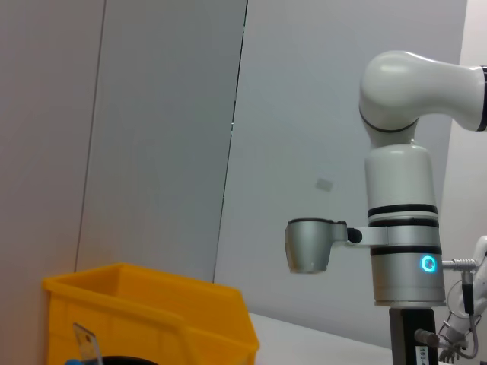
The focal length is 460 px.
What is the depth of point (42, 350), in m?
0.536
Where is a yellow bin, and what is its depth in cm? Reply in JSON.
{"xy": [163, 318], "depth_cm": 46.1}
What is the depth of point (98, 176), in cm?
58.6
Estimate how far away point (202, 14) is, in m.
0.769
